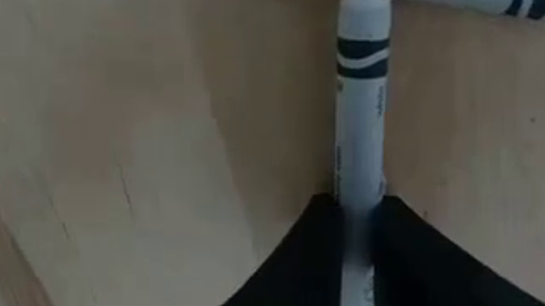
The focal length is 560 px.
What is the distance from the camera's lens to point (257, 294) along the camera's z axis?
0.068 metres

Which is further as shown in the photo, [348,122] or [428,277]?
[348,122]

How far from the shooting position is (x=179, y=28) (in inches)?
3.74

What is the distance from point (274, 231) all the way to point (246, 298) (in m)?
0.044

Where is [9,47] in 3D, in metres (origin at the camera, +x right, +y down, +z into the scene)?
(-0.045, -0.018, 0.097)

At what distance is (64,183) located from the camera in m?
0.108

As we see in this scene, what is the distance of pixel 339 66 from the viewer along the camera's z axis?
0.093 metres

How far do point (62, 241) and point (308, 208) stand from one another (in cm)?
5.0

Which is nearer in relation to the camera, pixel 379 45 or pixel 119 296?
pixel 379 45

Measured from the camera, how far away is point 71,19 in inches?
3.74

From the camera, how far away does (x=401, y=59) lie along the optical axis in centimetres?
9.6

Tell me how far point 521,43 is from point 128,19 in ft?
0.223

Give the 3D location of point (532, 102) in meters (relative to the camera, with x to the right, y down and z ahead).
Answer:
(0.047, -0.009, 0.098)

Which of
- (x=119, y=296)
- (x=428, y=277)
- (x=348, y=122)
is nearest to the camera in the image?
(x=428, y=277)

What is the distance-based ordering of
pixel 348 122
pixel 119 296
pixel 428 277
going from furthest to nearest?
pixel 119 296, pixel 348 122, pixel 428 277

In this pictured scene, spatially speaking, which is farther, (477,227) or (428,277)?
(477,227)

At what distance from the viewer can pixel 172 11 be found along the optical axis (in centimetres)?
9.4

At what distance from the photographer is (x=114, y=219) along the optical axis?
0.111 m

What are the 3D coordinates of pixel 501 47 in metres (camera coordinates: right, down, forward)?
(0.040, -0.018, 0.094)

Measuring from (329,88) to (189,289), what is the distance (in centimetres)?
5.1

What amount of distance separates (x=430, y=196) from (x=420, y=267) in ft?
0.112

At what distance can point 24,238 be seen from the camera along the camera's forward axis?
113 mm

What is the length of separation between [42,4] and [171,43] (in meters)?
0.022
